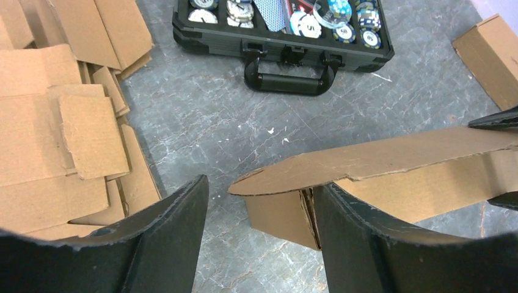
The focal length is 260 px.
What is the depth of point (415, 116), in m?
0.461
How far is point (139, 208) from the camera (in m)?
0.284
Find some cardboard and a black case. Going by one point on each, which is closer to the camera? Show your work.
Cardboard: pixel (486, 46), depth: about 49.8 cm
Black case: pixel (254, 44), depth: about 34.9 cm
Depths: 34.9 < 49.8
Closer: black case
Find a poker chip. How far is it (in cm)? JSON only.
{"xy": [344, 33], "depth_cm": 39.5}
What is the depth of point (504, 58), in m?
0.492
